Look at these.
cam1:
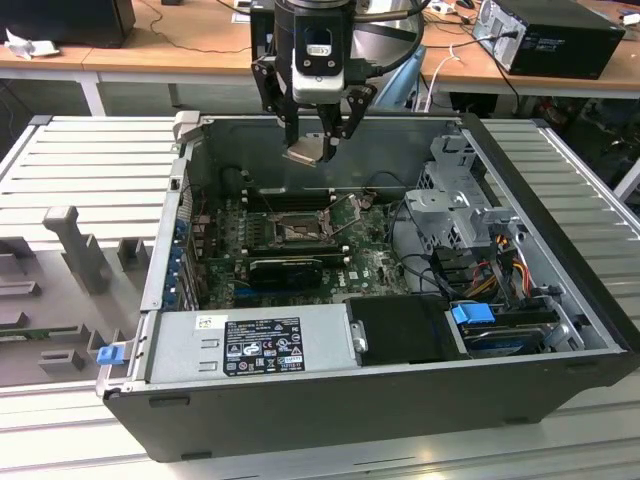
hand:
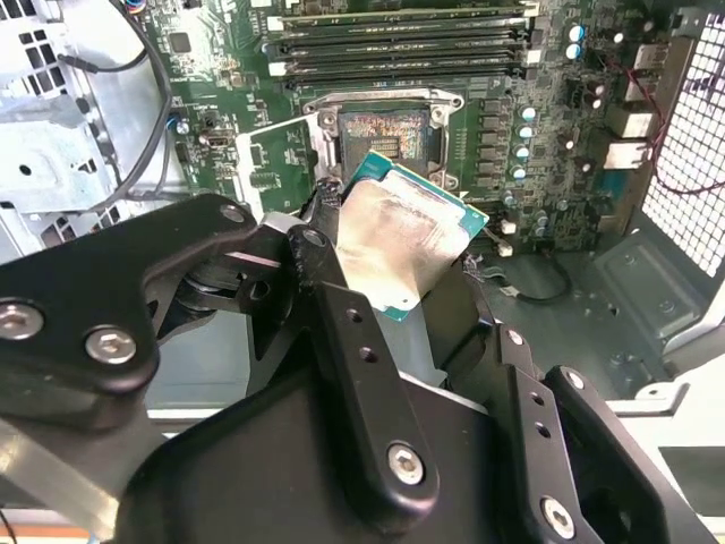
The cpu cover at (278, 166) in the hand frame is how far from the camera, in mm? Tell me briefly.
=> Maybe 314 millimeters.
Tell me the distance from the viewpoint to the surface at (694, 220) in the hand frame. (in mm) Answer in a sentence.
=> The surface at (694, 220) in the hand frame sits about 237 millimeters away.
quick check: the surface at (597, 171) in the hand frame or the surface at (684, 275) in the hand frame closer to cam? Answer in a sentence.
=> The surface at (684, 275) in the hand frame is nearer the lens.
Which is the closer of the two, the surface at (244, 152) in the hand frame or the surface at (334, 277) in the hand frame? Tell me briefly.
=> The surface at (334, 277) in the hand frame, it seems.
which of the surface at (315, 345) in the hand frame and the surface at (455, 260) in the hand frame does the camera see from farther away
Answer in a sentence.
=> The surface at (455, 260) in the hand frame is the more distant one.
